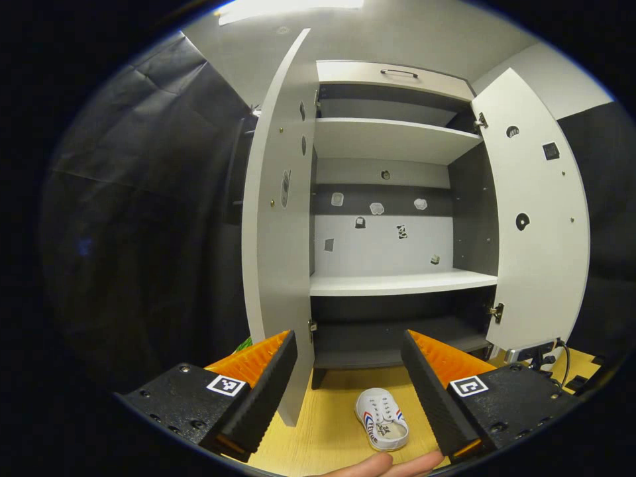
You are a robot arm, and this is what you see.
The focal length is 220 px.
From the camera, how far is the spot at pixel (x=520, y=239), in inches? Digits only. 11.0
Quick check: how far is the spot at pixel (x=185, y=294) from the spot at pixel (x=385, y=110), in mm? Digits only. 972
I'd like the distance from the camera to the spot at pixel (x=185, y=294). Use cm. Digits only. 60.7
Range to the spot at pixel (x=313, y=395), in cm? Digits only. 36.3
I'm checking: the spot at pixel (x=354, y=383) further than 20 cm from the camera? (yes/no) yes
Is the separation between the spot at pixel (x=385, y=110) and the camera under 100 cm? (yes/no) yes
